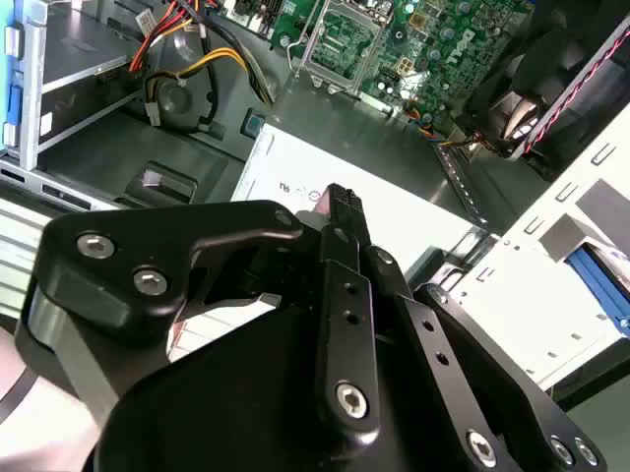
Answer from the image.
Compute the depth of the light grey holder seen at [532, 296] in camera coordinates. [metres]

0.450 m

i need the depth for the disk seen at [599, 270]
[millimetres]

334 mm

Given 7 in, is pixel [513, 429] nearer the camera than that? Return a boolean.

True

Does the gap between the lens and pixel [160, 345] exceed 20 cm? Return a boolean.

False

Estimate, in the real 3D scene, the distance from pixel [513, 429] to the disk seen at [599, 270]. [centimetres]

32.1 cm

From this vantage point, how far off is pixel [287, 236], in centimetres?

10.9 cm

